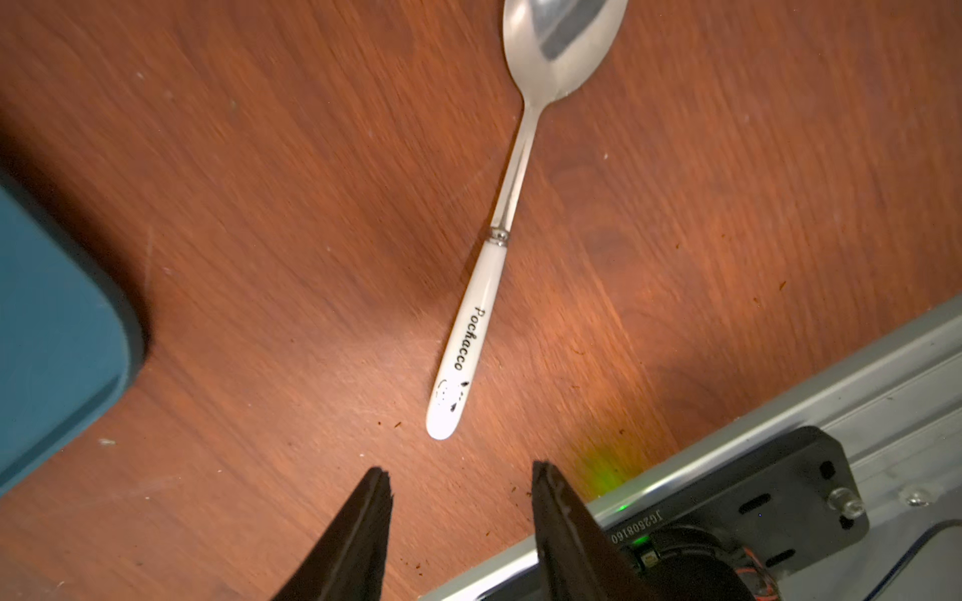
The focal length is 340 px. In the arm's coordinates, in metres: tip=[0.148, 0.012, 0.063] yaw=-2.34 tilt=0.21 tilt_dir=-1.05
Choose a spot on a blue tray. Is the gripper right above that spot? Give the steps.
Blue tray: at (71, 341)
Spot straight below the gripper: (461, 399)
Offset right in the image ≈ -0.160 m
Offset up in the image ≈ 0.020 m
Image right, in the arm's axes = (cos(yaw), sin(yaw)) = (cos(-2.34), sin(-2.34)) = (-0.696, -0.718)
Image up, in the arm's axes = (-sin(yaw), cos(yaw)) = (0.718, -0.696)
Move = offset right × image right + offset up × image up = -0.160 × (-0.696, -0.718) + 0.020 × (0.718, -0.696) = (0.126, 0.101) m
Goal = tip + move = (0.148, 0.012) + (0.126, 0.101) = (0.274, 0.113) m
Length of the move = √(0.126² + 0.101²) = 0.161 m
Lined up (within 0.02 m)? 0.161 ≥ 0.02, so no
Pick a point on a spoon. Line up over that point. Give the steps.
Spoon: at (559, 34)
Spot straight below the gripper: (461, 399)
Offset right in the image ≈ 0.033 m
Offset up in the image ≈ 0.124 m
Image right, in the arm's axes = (cos(yaw), sin(yaw)) = (cos(-2.34), sin(-2.34)) = (-0.696, -0.718)
Image up, in the arm's axes = (-sin(yaw), cos(yaw)) = (0.718, -0.696)
Move = offset right × image right + offset up × image up = 0.033 × (-0.696, -0.718) + 0.124 × (0.718, -0.696) = (0.066, -0.110) m
Goal = tip + move = (0.148, 0.012) + (0.066, -0.110) = (0.214, -0.098) m
Length of the move = √(0.066² + (-0.110)²) = 0.128 m
Lined up to begin with (within 0.02 m)? 0.128 ≥ 0.02, so no
